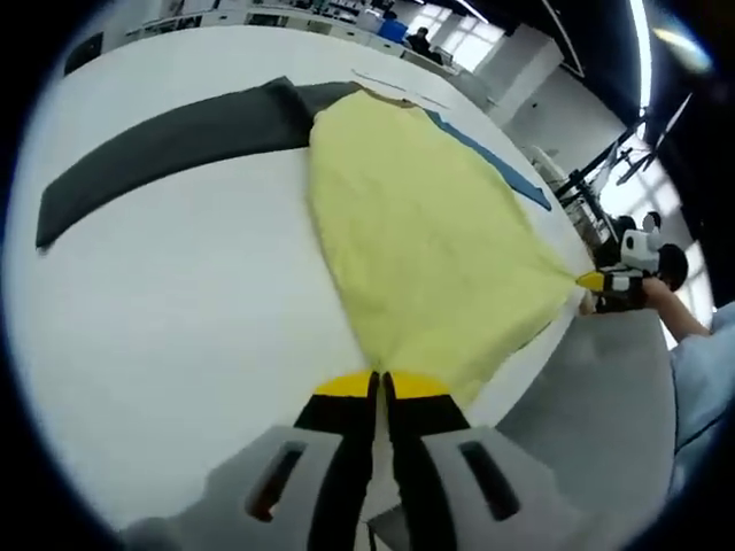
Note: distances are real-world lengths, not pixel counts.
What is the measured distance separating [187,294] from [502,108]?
467.7cm

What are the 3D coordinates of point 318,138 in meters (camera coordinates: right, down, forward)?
(-0.052, -0.113, 0.183)

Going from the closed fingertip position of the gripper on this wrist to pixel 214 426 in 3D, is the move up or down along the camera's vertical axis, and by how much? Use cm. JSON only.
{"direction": "down", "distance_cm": 2.2}

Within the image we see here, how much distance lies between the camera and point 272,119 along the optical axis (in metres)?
0.19

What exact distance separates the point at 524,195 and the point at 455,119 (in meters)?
0.24

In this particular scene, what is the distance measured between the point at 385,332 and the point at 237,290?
0.09 meters

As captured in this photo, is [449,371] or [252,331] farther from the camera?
[449,371]

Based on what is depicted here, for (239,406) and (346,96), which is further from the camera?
(346,96)

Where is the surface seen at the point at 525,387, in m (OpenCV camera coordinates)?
(0.135, 0.109, 0.174)

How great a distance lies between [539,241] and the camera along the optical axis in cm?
31.9

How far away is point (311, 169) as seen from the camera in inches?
6.71

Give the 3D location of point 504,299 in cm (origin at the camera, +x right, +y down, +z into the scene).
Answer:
(11.2, 2.7, 19.4)

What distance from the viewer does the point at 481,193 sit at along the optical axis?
0.29 metres

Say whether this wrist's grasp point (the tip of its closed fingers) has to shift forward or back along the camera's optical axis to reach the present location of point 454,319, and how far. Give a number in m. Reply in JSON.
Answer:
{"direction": "forward", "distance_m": 0.034}

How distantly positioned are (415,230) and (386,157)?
89mm

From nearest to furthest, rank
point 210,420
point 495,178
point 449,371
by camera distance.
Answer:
1. point 210,420
2. point 449,371
3. point 495,178

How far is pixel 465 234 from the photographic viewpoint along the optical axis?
220mm

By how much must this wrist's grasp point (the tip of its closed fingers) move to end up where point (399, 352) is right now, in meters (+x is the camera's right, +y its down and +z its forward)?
(0.014, -0.003, 0.005)

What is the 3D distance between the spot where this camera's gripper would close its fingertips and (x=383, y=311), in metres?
0.03

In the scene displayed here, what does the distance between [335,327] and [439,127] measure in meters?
0.38

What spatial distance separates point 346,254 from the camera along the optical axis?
0.15 m

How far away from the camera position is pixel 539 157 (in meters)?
1.75

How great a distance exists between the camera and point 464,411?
5.33 inches

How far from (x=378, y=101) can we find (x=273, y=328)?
1.059 feet

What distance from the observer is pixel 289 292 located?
126mm

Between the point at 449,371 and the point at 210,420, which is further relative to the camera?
the point at 449,371

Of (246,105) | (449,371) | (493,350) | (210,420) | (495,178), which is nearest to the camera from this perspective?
(210,420)
